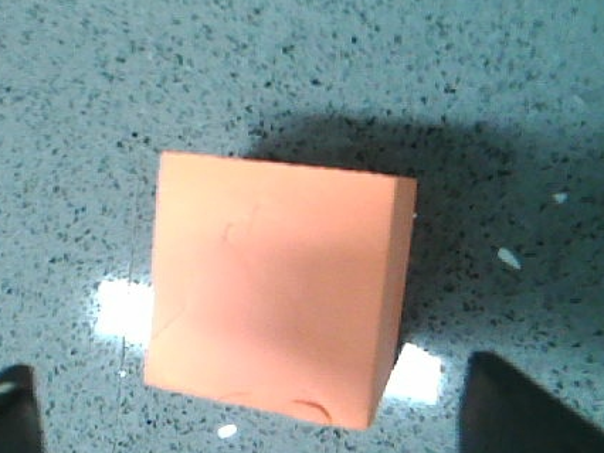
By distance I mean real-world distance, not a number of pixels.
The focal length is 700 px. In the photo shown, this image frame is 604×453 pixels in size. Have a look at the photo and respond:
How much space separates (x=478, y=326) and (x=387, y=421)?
0.136 ft

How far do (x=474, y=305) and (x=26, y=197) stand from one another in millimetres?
160

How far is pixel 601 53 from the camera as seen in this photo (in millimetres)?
204

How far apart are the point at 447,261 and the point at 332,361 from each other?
6.7 cm

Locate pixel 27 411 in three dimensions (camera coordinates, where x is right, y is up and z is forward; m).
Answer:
(-0.043, -0.029, 0.106)

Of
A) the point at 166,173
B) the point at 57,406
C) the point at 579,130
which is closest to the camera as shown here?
the point at 166,173

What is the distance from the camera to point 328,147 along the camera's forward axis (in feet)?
0.732

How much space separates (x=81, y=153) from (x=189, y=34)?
57 millimetres

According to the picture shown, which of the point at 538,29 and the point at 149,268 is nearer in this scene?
the point at 538,29

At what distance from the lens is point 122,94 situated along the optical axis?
0.239 m

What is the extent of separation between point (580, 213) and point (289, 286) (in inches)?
3.68

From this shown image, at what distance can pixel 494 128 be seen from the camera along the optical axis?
21.1 cm

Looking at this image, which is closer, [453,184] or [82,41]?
[453,184]

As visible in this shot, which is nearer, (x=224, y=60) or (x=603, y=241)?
(x=603, y=241)

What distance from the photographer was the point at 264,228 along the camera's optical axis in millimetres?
167

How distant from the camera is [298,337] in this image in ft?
0.545

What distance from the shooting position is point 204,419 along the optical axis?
23.8cm

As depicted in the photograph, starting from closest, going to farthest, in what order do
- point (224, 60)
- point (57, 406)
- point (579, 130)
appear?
point (579, 130) < point (224, 60) < point (57, 406)

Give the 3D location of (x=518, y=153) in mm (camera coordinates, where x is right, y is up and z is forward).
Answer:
(63, 21, 210)

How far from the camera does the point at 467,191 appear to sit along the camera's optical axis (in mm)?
214

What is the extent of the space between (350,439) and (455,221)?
77 millimetres

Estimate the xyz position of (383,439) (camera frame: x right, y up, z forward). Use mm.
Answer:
(25, -67, 224)

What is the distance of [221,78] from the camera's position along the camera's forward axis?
23.0cm
